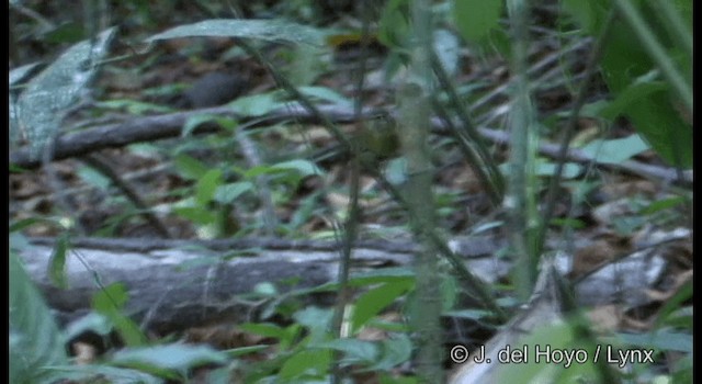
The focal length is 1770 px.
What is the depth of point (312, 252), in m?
3.903
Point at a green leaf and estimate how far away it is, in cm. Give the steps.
Pixel: (247, 30)
Opposite edges: (148, 38), (321, 34)
Size in pixels = sqrt((321 - 148)**2 + (38 - 34)**2) = 173 px
Actual size ~ 24.4 cm
Distance from the camera = focal length * actual size / size in pixels = 1770 * 24.4 / 173 = 249.6 cm
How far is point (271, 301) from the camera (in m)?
3.651
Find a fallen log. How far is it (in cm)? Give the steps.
Pixel: (283, 264)
Opposite edges: (29, 273), (660, 269)
Size in pixels = sqrt((660 - 29)**2 + (273 - 269)**2) = 631 px
Actual size ~ 137.7 cm
Distance from the camera = focal length * actual size / size in pixels = 1770 * 137.7 / 631 = 386.3 cm
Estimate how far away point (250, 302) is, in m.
3.711
